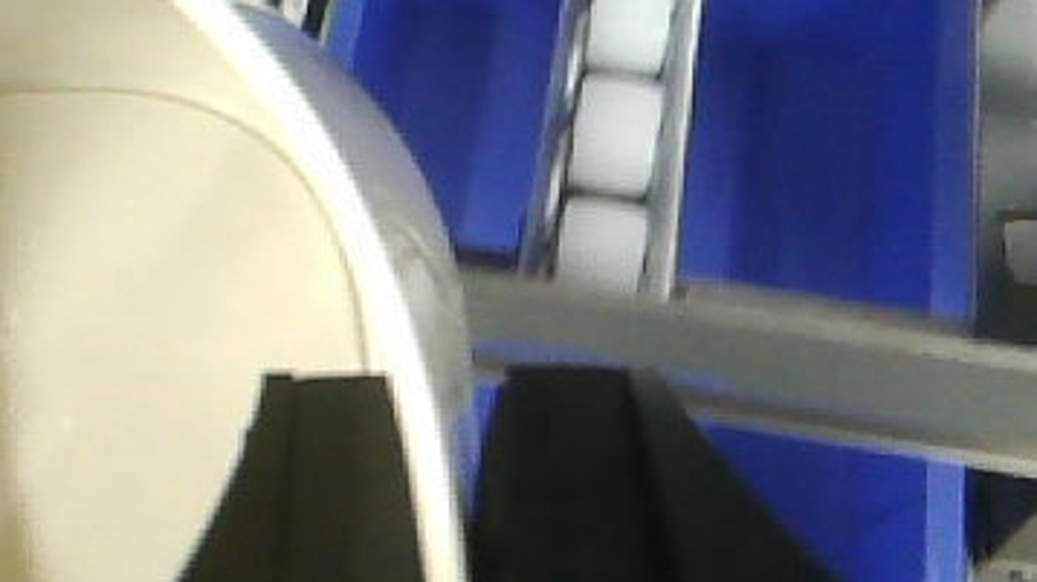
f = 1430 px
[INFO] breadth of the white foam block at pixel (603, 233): 0.9 inches
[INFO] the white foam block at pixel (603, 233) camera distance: 14.9 inches
